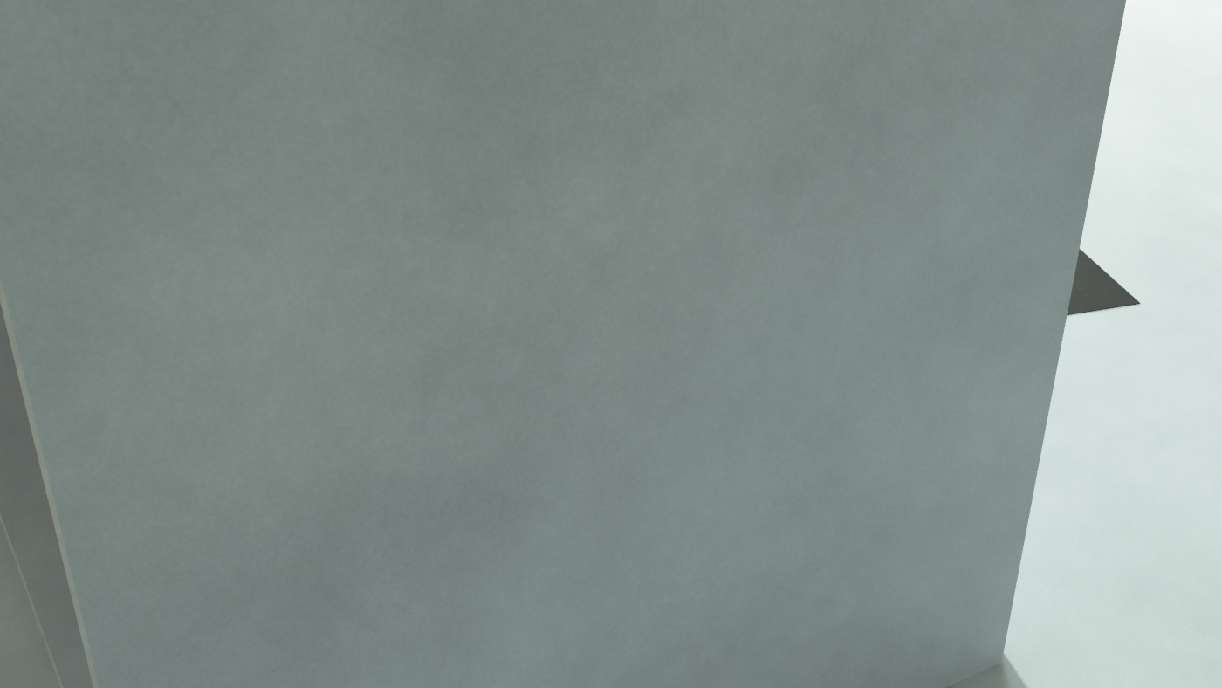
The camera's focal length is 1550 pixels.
distance camera to the surface at <314, 554> ... 10 inches
distance camera to the surface at <930, 407> ... 13 inches
distance camera to the surface at <5, 383> ... 18 inches
distance camera to the surface at <992, 42> ... 11 inches
distance camera to the surface at <1057, 391> ... 19 inches
distance camera to the surface at <703, 228> ... 10 inches
distance from camera to the surface at <456, 677> ... 11 inches
